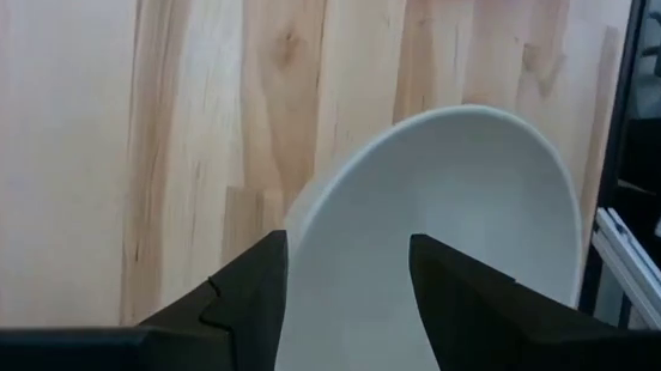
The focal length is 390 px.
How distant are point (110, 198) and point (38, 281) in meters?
0.043

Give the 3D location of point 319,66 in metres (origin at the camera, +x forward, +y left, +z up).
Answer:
(0.213, 0.007, 0.065)

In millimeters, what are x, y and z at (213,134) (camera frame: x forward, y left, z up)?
(185, 57, 25)

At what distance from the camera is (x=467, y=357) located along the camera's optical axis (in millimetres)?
77

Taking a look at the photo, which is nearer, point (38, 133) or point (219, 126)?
point (38, 133)

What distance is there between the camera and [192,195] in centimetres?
18.2

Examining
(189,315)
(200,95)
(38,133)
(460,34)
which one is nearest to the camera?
(189,315)

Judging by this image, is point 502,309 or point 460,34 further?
point 460,34

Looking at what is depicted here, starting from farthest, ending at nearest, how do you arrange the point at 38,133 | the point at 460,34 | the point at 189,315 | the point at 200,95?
the point at 460,34
the point at 200,95
the point at 38,133
the point at 189,315

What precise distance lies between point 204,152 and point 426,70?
0.150 m

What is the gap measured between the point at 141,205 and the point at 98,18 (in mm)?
81

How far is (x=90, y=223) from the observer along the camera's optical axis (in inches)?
6.31

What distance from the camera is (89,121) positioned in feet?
0.519

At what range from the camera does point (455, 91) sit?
10.20 inches

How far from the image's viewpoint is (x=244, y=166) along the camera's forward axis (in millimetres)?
194

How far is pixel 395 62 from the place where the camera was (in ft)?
0.781

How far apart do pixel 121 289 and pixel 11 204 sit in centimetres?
5.5

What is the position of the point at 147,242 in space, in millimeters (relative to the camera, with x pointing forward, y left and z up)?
(173, 83, -26)

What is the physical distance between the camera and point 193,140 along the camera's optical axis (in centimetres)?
18.1

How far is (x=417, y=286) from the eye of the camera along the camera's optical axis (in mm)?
101

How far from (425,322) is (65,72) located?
16.4cm

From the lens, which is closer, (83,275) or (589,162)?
(83,275)

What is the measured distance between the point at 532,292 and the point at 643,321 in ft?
0.894
